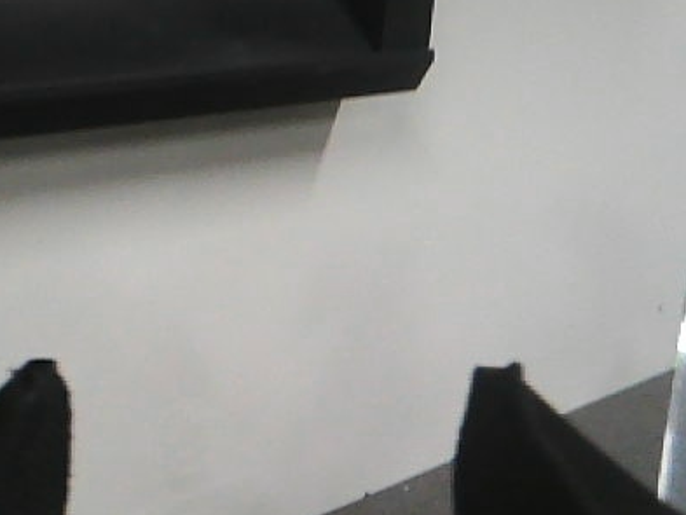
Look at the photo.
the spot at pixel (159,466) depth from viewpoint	53 cm
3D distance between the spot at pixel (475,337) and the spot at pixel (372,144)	19 cm
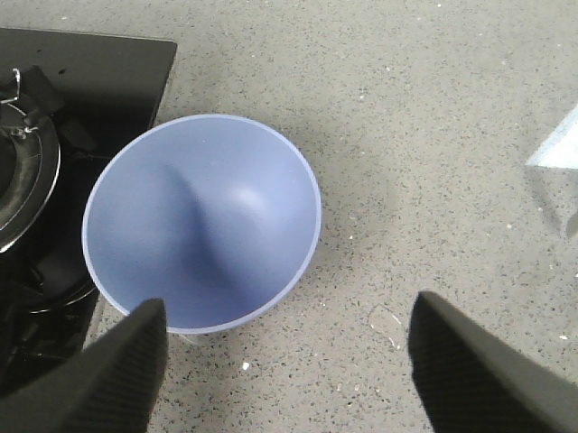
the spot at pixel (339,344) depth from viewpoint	31 cm
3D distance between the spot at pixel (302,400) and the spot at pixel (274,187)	15 cm
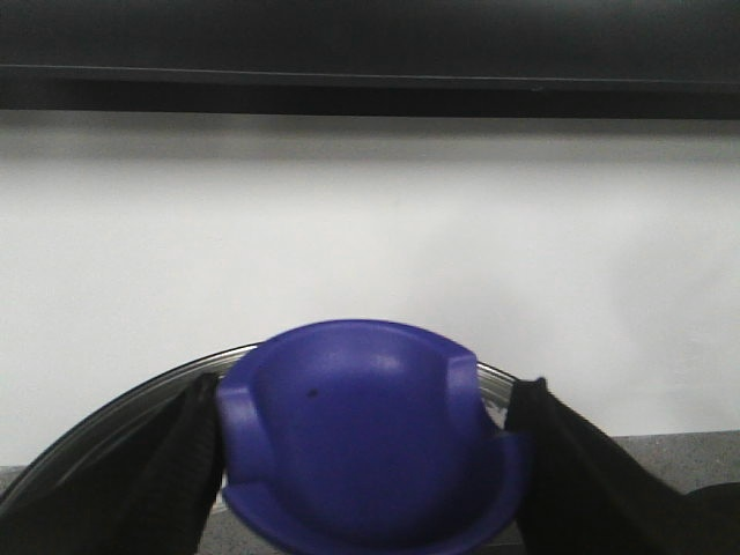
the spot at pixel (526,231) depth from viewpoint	43 cm
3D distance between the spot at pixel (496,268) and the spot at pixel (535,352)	9 cm
